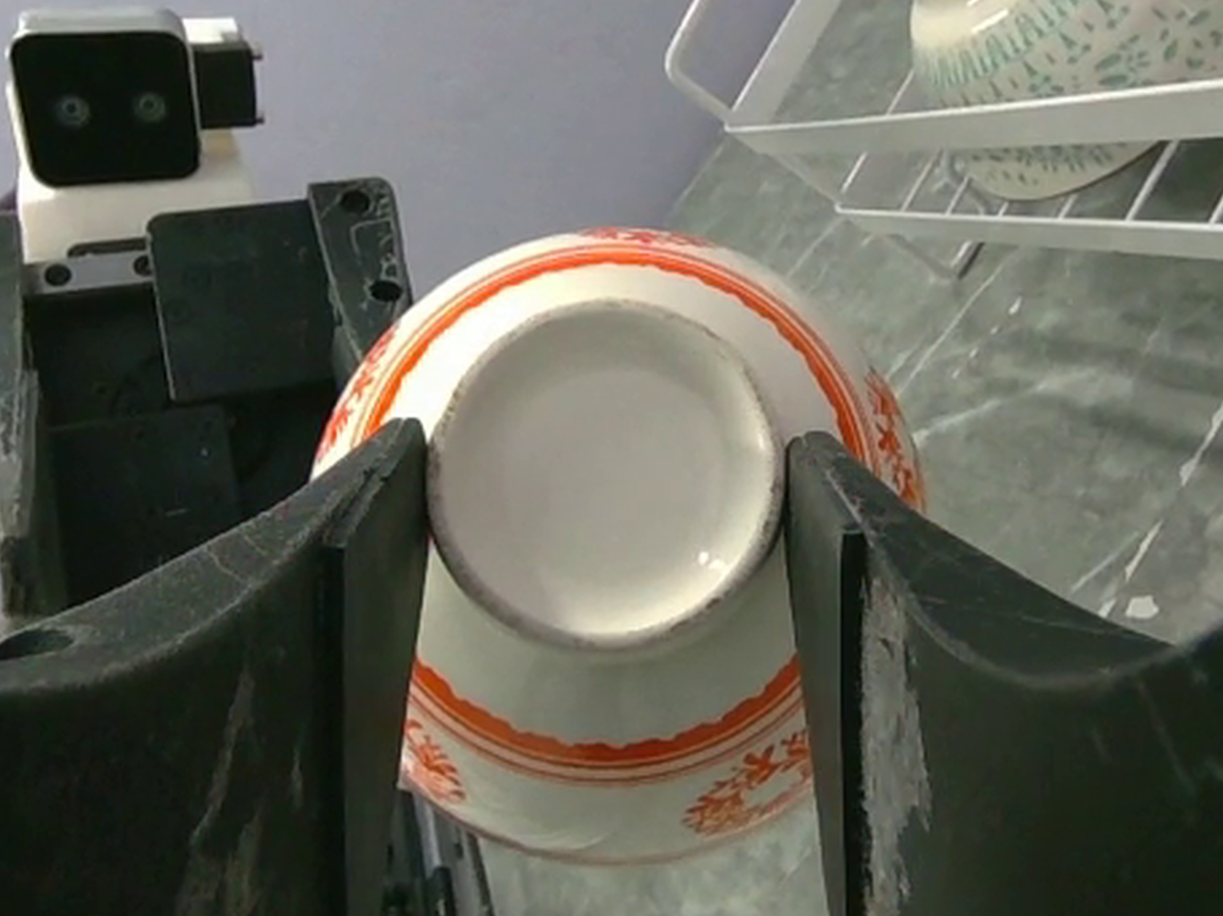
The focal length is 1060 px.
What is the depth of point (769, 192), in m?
0.61
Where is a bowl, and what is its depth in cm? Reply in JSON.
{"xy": [612, 389], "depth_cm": 15.2}
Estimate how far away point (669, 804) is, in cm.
15.6
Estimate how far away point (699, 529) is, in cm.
14.7
